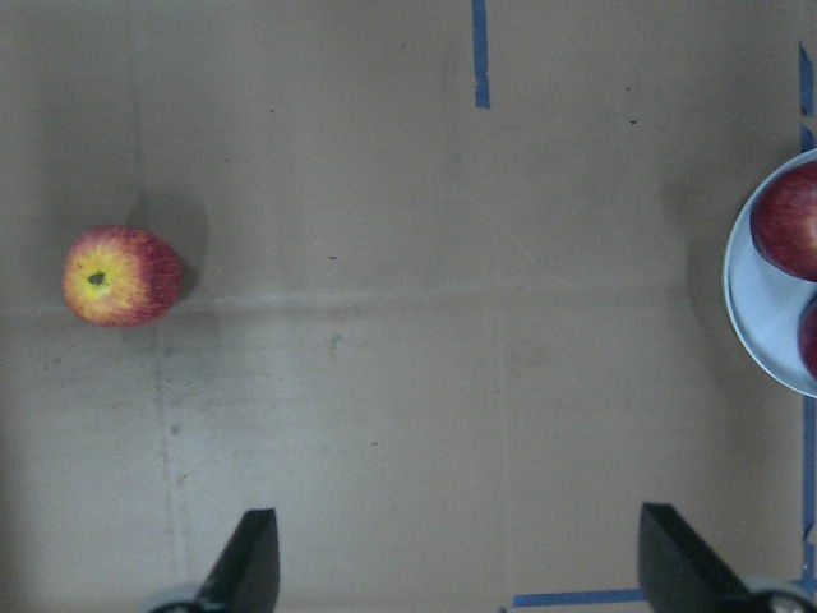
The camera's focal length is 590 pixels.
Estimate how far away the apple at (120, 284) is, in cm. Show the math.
Physical size ≈ 6.3 cm
Endpoints: (113, 326), (130, 228)
Size in pixels = √((130 − 113)² + (326 − 228)²) = 99 px
Distance from the camera = focal length × physical size / size in pixels = 590 × 6.3 / 99 = 37.5 cm
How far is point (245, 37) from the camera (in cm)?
41.8
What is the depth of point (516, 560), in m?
0.448
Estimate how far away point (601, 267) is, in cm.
43.2
